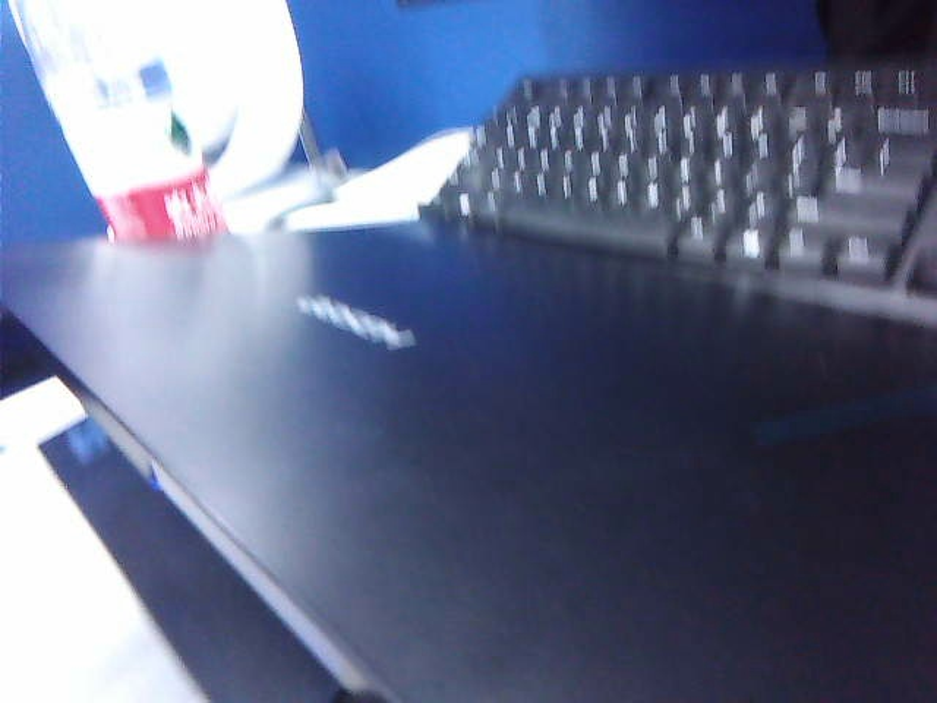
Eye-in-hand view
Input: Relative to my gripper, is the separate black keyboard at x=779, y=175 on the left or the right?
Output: Easy: right.
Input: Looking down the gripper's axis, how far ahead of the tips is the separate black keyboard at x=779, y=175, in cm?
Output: Estimated 26.4 cm.
